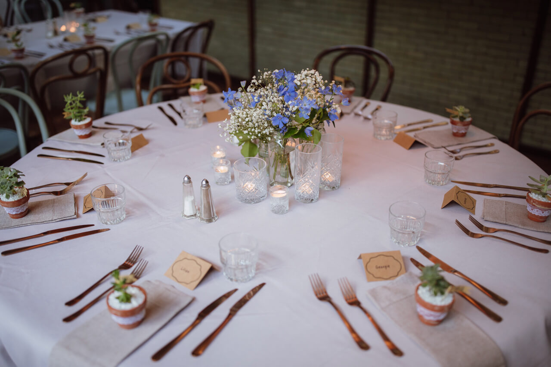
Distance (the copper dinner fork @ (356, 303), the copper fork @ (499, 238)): 13in
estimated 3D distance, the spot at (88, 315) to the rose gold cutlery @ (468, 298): 25in
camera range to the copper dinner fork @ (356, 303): 44in
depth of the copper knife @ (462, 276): 46in
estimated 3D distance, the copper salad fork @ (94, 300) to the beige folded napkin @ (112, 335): 4in
